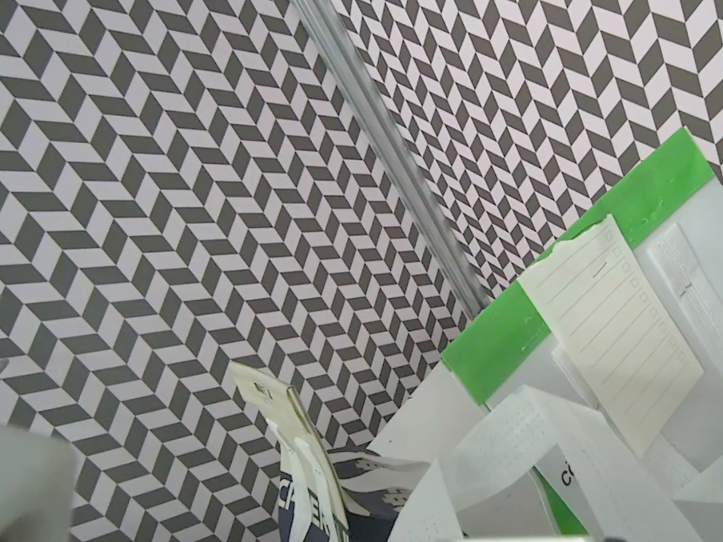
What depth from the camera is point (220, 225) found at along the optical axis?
650mm

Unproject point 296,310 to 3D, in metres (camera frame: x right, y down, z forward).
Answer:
(-0.070, 0.047, 0.701)

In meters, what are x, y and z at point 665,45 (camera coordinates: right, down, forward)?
(0.242, -0.169, 0.382)

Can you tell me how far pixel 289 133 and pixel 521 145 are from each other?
0.935ft

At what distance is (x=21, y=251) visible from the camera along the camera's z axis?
0.567m

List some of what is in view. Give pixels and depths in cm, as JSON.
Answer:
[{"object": "lined receipt", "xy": [617, 337], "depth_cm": 27.4}]

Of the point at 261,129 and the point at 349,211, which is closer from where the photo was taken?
the point at 261,129

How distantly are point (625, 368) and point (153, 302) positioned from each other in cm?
49.5

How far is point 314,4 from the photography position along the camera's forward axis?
67.0cm

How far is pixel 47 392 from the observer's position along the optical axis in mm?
583

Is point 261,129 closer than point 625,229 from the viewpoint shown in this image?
No

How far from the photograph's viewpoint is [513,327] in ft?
0.870

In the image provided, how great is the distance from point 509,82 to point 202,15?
0.340 m

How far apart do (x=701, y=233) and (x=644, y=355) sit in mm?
80

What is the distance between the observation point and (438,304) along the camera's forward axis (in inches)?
32.01

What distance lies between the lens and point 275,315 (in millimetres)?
686

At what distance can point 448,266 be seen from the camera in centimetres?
79.8

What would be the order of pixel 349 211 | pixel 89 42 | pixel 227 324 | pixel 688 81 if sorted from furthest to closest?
pixel 349 211, pixel 227 324, pixel 89 42, pixel 688 81
